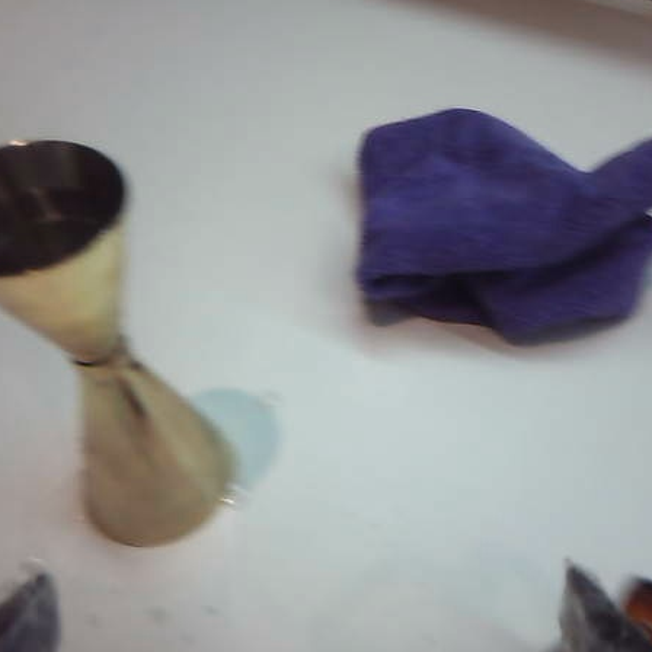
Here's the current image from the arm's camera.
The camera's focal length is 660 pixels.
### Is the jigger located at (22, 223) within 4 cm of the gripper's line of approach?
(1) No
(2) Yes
(1)

